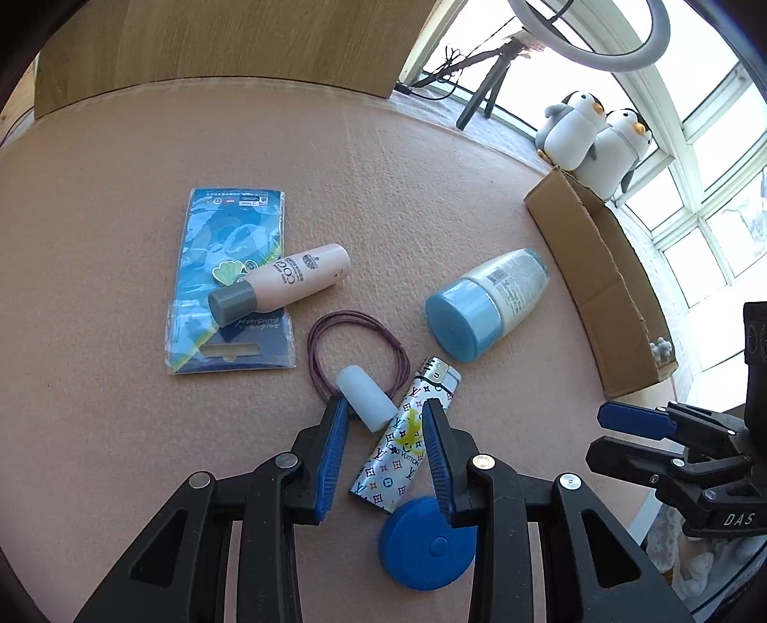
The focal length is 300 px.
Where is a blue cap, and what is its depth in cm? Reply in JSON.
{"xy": [464, 318], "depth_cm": 14.6}
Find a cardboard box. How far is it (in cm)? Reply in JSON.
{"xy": [613, 295], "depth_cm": 21.3}
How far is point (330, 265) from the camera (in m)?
0.14
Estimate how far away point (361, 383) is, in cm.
12.1
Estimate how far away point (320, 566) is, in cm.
9.4
